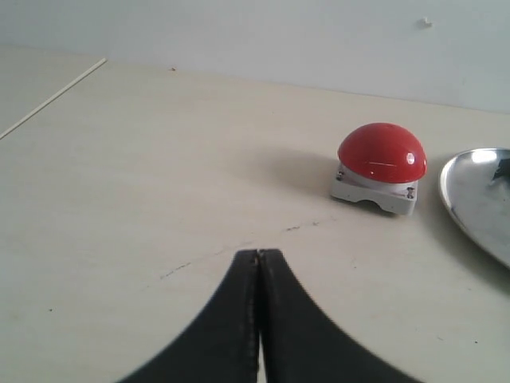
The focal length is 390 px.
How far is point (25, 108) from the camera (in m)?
0.544
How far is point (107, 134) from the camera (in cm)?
50.6
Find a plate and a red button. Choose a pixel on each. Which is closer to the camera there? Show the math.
Plate: at (474, 200), depth ~ 44.2 cm
Red button: at (382, 154), depth ~ 39.8 cm
Compare the depths: 39.8 < 44.2
Closer: red button
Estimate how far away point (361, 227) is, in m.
0.396
